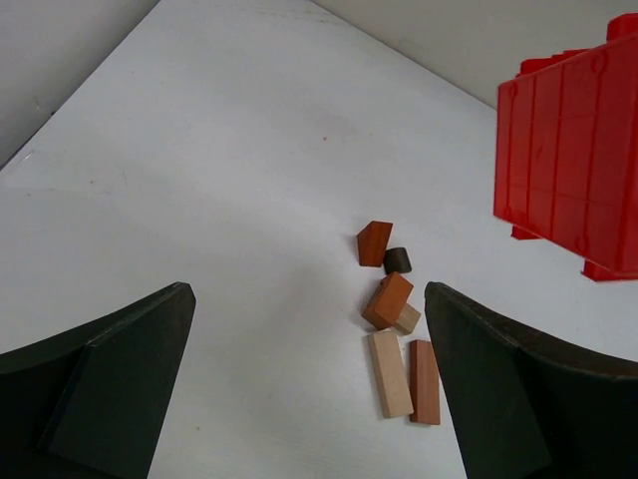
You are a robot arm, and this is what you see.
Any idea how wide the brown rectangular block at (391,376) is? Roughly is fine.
3cm
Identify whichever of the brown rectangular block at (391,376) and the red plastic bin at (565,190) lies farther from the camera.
the brown rectangular block
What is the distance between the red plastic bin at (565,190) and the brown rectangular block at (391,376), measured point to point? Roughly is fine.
28cm
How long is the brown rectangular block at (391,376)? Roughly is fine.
9cm
